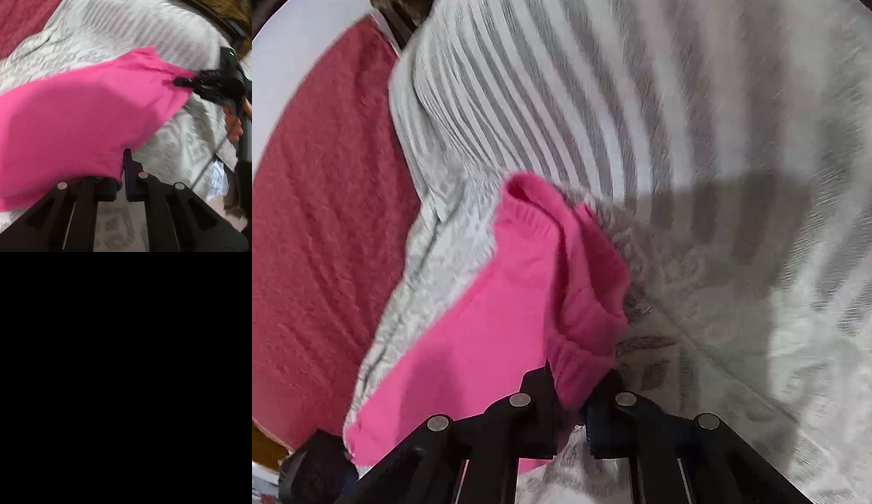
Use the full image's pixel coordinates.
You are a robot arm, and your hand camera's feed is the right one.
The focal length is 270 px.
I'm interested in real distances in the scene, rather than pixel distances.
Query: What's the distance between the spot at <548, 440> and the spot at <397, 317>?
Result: My estimate is 47.6cm.
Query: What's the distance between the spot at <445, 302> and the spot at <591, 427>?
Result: My estimate is 32.4cm.
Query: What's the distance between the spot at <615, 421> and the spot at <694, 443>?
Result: My estimate is 2.6cm.
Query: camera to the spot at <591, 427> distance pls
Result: The depth is 6.7cm.
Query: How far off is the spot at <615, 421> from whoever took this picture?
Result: Somewhere near 6.8cm.
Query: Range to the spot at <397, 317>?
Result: It's 42.3cm away.
